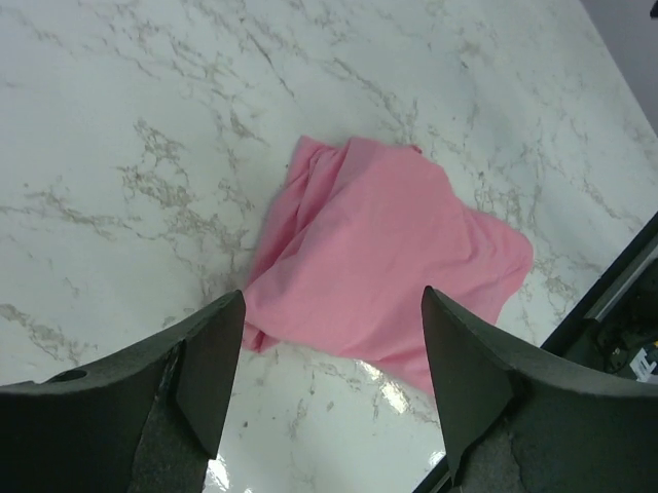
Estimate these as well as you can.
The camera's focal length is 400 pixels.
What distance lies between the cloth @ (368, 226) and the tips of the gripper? 24.5 cm
